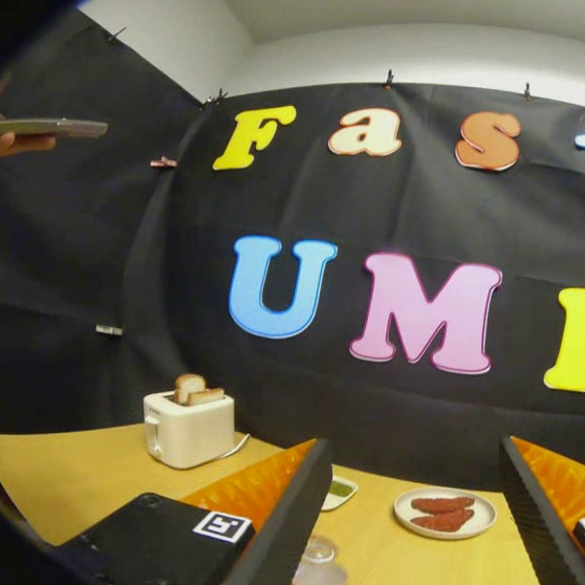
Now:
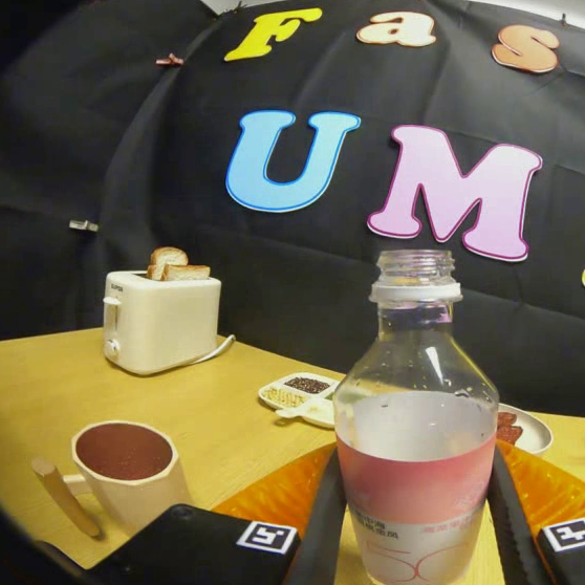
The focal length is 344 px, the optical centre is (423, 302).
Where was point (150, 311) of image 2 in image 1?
[182, 427]
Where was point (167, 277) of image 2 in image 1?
[191, 401]
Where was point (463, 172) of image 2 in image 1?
[429, 297]
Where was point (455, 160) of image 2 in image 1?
[421, 287]
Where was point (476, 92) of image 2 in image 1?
[440, 204]
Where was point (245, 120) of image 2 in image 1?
[238, 245]
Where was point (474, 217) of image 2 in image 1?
[440, 339]
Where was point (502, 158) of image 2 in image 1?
[464, 279]
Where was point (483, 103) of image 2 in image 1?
[448, 216]
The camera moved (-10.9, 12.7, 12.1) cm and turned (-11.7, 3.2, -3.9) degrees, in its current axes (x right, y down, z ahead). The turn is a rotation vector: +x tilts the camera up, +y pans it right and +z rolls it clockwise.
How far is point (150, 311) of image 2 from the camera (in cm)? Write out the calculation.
Same point in image 1: (182, 427)
Lens distortion: too large to triangulate
Depth: about 39.1 cm
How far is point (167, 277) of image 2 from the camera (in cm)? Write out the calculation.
Same point in image 1: (191, 401)
Lens distortion: too large to triangulate
Depth: about 44.1 cm
